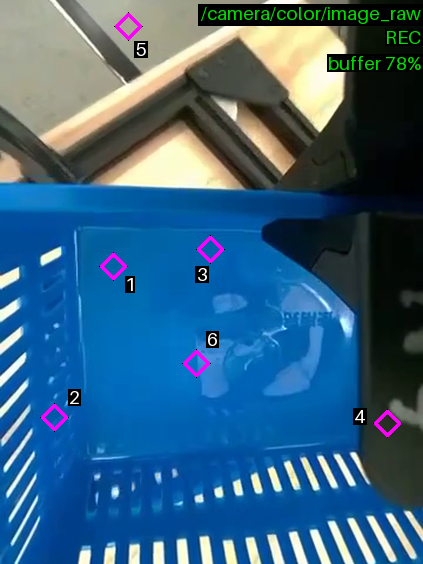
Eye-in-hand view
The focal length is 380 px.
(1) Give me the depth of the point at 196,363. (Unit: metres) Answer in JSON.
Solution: {"answer_m": 0.204}
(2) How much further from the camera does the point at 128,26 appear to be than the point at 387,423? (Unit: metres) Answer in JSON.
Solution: {"answer_m": 1.310}
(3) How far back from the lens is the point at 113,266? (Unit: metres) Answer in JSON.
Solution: {"answer_m": 0.184}
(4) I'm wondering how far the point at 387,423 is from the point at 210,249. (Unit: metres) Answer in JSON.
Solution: {"answer_m": 0.157}
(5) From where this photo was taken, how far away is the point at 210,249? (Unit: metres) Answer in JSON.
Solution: {"answer_m": 0.188}
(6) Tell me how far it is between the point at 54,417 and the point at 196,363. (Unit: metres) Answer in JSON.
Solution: {"answer_m": 0.072}
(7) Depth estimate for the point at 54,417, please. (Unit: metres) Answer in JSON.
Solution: {"answer_m": 0.166}
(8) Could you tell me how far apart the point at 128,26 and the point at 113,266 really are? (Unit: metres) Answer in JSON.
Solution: {"answer_m": 1.506}
